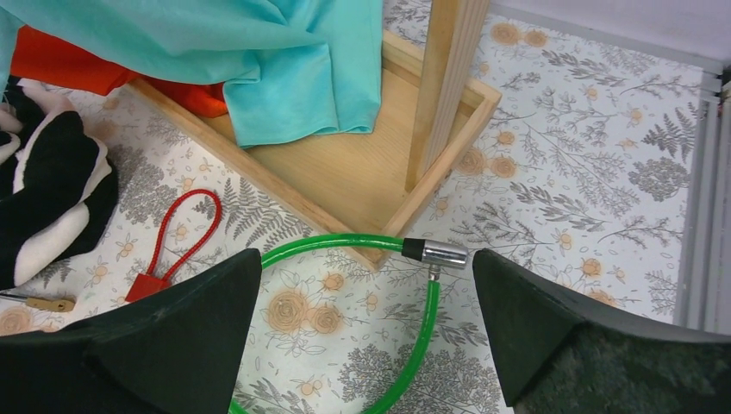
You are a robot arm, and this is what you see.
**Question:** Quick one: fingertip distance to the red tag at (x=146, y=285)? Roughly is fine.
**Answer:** 330 mm

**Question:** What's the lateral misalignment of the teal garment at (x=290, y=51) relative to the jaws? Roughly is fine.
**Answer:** 92 mm to the left

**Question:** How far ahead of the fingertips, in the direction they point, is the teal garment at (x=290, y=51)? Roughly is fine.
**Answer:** 347 mm

